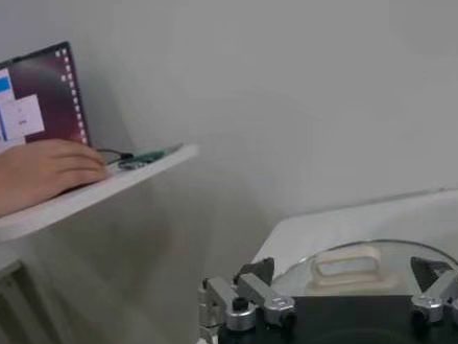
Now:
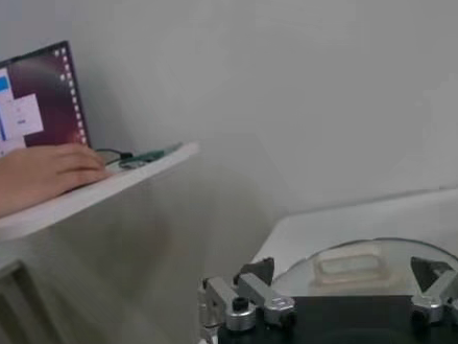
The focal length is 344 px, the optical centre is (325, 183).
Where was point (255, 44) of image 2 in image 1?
[255, 45]
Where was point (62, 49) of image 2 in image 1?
[62, 50]
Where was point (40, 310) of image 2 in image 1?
[40, 310]
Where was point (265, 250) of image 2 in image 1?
[265, 251]
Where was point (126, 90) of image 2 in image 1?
[127, 90]
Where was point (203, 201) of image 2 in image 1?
[203, 201]
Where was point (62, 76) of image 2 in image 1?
[63, 77]
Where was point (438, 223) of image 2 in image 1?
[438, 224]
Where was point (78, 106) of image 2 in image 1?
[79, 106]
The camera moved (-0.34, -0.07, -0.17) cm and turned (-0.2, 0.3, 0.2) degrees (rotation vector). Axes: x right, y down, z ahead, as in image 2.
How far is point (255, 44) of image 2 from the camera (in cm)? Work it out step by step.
In image 1: (255, 45)
Lens distortion: small
Corrected for the turn = (255, 45) rotated by (0.2, -0.3, -0.2) degrees = (253, 44)
Disparity in x = 253 - 255 = -2 px, too small to triangulate
Estimated depth: about 66.7 cm
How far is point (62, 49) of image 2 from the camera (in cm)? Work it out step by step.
In image 1: (62, 50)
Lens distortion: small
Corrected for the turn = (62, 50) rotated by (0.2, -0.3, -0.2) degrees = (58, 49)
Disparity in x = 58 - 62 = -4 px, too small to triangulate
Estimated depth: about 67.1 cm
